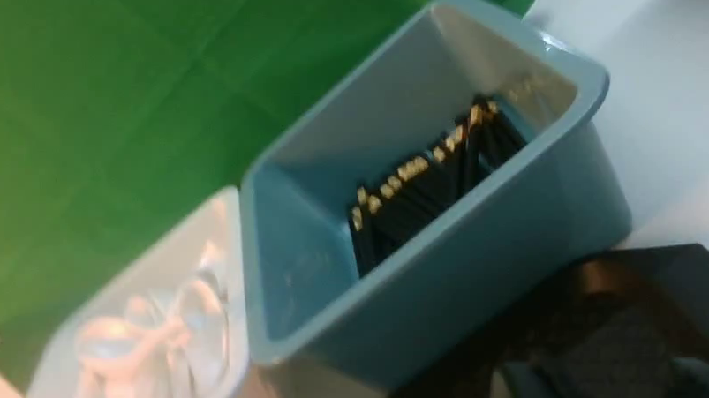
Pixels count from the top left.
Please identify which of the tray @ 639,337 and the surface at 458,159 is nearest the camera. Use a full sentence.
Measured from the camera, the closer of the tray @ 639,337 and the surface at 458,159 is the tray @ 639,337.
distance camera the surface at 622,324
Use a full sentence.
The distance from the camera to the surface at 622,324 is 37 centimeters.
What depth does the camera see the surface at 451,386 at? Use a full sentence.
The range from the camera to the surface at 451,386 is 40 centimeters.
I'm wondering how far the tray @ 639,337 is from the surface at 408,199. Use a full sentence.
The real-world distance between the surface at 408,199 and the tray @ 639,337 is approximately 21 centimeters.
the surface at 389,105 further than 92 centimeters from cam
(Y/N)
N
